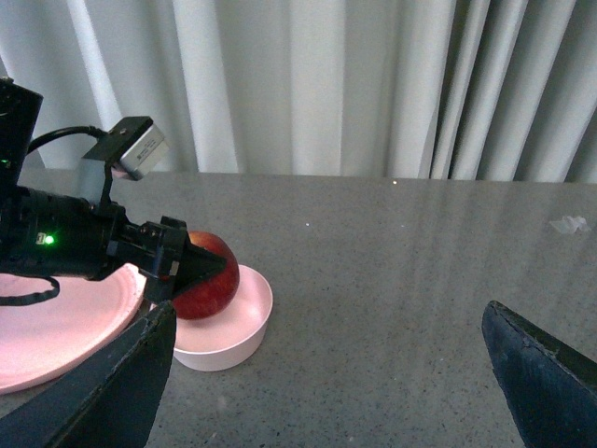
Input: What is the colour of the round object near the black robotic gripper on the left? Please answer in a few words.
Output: Dark red
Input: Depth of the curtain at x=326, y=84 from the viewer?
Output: Roughly 612 mm
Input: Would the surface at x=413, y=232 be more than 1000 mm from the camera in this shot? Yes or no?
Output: No
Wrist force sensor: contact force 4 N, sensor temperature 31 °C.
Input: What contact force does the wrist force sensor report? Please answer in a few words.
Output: 4 N
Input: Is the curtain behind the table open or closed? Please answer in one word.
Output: Closed
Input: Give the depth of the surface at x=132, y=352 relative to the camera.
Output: Roughly 78 mm
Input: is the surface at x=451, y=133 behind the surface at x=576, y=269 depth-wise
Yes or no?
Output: Yes
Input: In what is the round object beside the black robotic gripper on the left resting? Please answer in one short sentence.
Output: The round object is resting in a small pink bowl.
